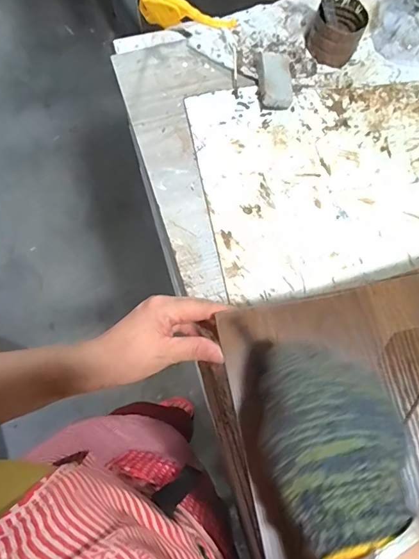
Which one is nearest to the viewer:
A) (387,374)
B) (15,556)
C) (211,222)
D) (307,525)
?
(15,556)

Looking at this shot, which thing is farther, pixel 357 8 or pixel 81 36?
pixel 81 36

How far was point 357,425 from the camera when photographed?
23.2 cm

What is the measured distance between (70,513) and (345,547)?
14.3 centimetres

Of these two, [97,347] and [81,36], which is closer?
[97,347]

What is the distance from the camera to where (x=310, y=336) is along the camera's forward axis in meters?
0.33

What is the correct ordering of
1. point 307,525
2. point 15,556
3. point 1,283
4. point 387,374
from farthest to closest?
point 1,283 > point 387,374 > point 307,525 > point 15,556

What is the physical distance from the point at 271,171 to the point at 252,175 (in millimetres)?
24

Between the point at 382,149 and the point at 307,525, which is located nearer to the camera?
the point at 307,525

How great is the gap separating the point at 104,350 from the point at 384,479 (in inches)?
8.51

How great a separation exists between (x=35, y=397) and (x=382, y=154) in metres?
0.47

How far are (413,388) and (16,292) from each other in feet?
4.80

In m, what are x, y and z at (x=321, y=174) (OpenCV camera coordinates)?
(0.137, -0.129, 0.503)

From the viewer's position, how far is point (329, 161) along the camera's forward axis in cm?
50.8

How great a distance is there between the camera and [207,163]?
502 mm

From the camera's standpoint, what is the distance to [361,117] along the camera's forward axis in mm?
528

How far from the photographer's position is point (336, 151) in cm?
51.3

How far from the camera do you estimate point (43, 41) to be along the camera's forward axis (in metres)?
1.75

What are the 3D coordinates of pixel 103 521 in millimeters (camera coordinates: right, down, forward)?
(-59, 135, 227)

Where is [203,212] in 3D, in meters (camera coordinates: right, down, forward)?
(-0.007, -0.079, 0.484)

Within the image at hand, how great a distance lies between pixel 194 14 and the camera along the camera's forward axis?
56.4cm

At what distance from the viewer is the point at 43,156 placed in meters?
1.55

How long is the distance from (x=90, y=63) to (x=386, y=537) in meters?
1.98
